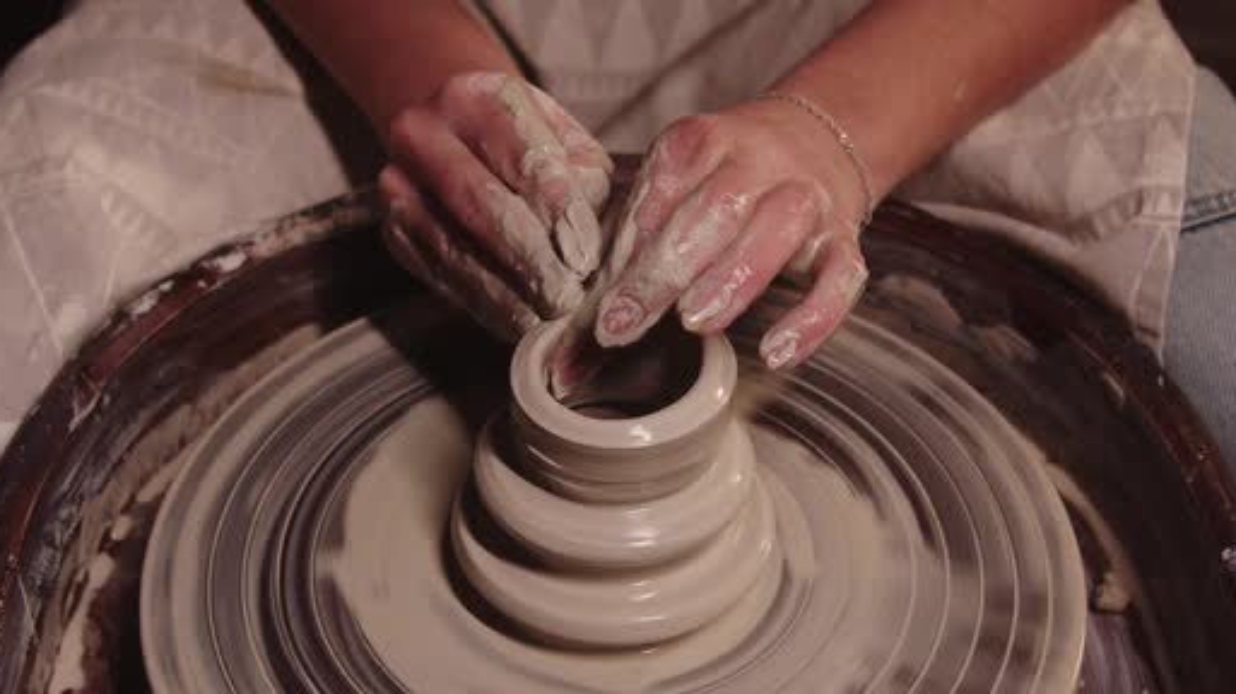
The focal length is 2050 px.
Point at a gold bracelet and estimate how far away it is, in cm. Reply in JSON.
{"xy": [837, 136], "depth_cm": 83.9}
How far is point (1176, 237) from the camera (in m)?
0.879
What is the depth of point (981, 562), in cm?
76.4
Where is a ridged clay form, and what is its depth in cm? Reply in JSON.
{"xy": [618, 502], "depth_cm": 71.4}
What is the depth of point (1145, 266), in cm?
87.1
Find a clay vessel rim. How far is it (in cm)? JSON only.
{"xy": [620, 427], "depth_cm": 69.4}
